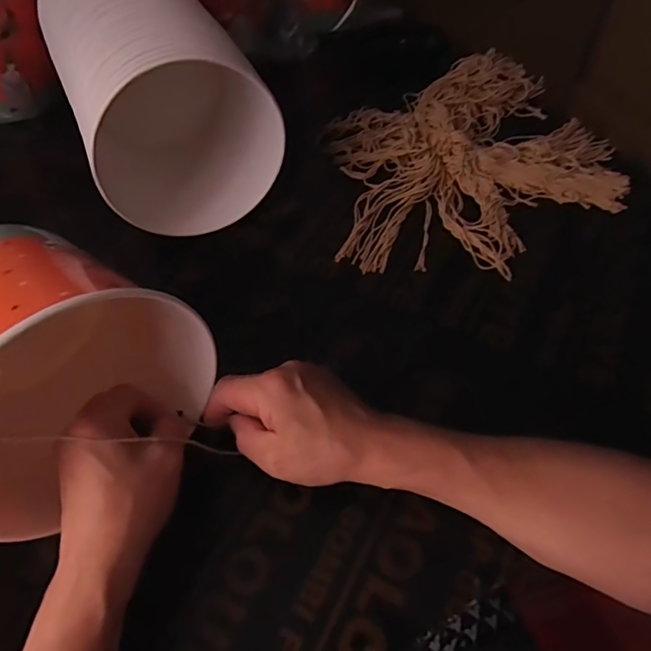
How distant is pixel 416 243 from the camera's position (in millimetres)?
469

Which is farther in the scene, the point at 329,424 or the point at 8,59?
the point at 8,59

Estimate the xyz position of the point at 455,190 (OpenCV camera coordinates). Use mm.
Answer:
(135, -140, 507)

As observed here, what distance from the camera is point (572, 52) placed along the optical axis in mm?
1260

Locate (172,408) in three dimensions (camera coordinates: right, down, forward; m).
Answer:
(-0.111, 0.060, 0.356)

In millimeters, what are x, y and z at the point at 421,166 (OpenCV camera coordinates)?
(103, -169, 524)

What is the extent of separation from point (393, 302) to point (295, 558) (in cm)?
22.1

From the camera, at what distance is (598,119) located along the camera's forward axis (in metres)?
1.145

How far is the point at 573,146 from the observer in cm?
53.7

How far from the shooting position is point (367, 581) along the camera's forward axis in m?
0.308

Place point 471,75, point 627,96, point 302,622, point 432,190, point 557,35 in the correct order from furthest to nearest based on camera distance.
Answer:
point 557,35 > point 627,96 > point 471,75 > point 432,190 > point 302,622

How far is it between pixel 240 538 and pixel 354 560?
7.6 centimetres

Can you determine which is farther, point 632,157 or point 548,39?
point 548,39

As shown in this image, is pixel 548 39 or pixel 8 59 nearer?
pixel 8 59

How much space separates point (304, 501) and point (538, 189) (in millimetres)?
388

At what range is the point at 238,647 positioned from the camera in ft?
0.949

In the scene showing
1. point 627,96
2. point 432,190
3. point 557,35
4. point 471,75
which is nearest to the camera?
point 432,190

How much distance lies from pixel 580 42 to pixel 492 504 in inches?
53.88

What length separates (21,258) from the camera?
0.277m

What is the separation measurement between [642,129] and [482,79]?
0.643m

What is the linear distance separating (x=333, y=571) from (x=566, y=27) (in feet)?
4.815

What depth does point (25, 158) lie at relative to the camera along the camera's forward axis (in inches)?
24.37

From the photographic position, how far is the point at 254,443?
1.017 feet
